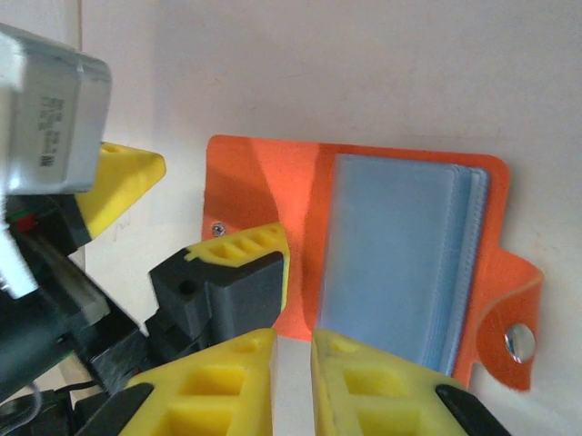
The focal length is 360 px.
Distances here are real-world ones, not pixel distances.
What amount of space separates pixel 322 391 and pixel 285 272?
8.2 cm

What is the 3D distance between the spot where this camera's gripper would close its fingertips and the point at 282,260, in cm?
5.1

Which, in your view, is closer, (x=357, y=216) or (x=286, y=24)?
(x=357, y=216)

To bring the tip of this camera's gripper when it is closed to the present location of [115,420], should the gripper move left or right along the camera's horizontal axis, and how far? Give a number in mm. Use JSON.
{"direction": "left", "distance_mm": 28}

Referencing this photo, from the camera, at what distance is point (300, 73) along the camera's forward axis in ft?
0.623

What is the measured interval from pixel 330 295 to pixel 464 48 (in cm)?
11.6

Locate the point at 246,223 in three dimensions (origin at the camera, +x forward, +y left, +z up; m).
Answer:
(0.187, 0.022, -0.003)

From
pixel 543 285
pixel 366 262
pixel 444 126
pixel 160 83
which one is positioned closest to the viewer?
pixel 543 285

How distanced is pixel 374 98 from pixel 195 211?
0.578 feet

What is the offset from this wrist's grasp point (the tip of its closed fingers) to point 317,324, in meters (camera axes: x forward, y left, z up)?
(0.084, -0.013, -0.020)

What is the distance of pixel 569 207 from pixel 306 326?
0.125 m

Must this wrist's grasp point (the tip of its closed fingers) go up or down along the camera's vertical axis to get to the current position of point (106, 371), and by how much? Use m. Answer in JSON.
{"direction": "down", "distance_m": 0.019}

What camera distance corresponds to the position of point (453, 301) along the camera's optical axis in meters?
0.133

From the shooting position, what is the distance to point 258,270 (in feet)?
0.427

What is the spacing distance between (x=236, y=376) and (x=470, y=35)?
0.135 meters

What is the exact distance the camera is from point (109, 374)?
0.405 feet

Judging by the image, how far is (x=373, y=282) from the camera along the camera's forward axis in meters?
0.155

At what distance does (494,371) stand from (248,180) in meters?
0.133

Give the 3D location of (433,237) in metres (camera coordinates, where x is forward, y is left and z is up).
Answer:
(0.137, -0.056, -0.008)

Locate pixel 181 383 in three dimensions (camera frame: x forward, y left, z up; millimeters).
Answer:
(66, 20, -31)

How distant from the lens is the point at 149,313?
14.91 inches

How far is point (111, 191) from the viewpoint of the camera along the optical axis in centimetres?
20.6

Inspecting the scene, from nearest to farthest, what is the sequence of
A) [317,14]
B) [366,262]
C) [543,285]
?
[543,285] < [366,262] < [317,14]

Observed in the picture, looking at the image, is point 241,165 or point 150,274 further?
point 241,165

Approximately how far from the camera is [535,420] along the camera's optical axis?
4.69 inches

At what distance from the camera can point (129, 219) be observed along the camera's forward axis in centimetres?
40.3

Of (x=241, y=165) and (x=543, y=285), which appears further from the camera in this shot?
(x=241, y=165)
